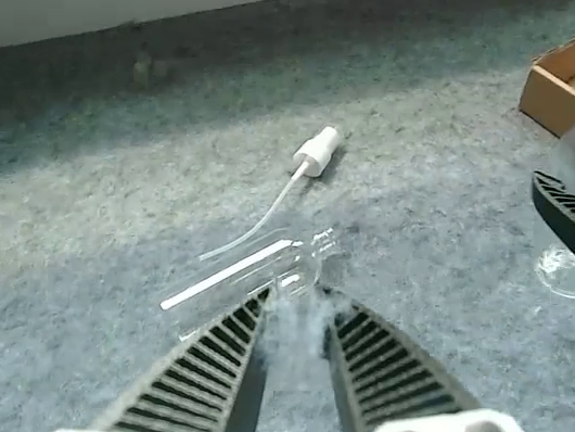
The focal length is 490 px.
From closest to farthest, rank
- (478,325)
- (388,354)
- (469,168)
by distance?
(388,354) < (478,325) < (469,168)

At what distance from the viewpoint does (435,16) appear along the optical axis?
17.31 inches

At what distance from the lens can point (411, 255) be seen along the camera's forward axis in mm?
309

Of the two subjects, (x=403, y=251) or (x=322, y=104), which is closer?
(x=403, y=251)

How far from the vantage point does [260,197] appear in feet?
1.13

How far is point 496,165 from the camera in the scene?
345 millimetres

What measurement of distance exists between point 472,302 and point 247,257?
141 mm

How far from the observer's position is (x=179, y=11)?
1.595 ft

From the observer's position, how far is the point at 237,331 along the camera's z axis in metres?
0.10

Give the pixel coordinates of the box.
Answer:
(562,81)

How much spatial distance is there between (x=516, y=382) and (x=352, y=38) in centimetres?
30.7

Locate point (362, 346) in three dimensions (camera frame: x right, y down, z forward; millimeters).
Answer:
(16, 27, 102)

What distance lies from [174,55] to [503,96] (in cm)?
27.8

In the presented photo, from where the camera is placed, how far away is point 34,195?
1.171ft

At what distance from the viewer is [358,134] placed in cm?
37.0

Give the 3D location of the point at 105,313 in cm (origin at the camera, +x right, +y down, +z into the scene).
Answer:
(-11.0, 5.9, 30.2)

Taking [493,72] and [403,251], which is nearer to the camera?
[403,251]

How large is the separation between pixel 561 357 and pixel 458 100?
20.6 cm
